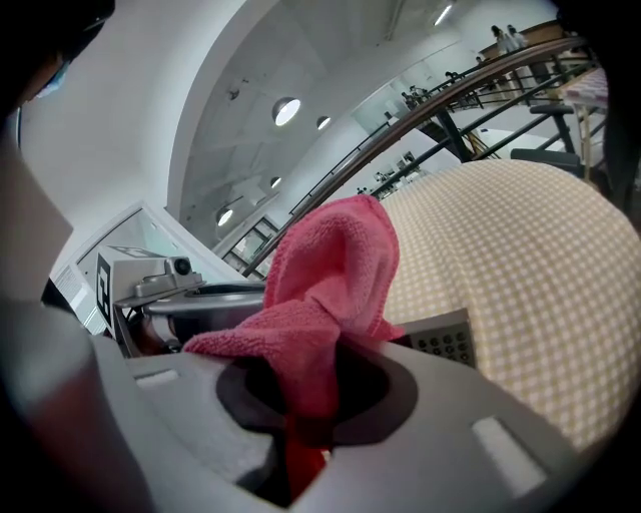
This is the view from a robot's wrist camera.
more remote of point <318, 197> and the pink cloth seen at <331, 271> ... point <318, 197>
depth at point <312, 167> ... 627 centimetres
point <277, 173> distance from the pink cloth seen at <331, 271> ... 729 centimetres
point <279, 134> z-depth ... 443 centimetres
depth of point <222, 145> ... 305 centimetres
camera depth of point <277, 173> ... 615 centimetres
